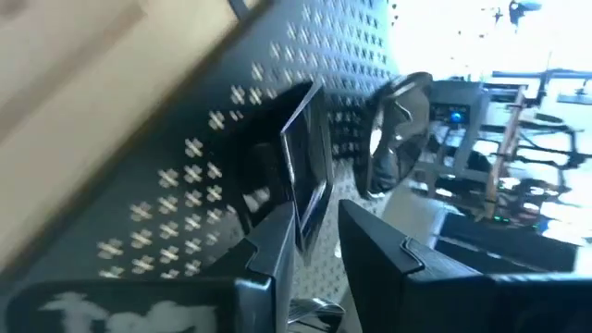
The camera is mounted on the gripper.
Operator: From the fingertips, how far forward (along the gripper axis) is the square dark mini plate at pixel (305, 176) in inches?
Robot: 2.1
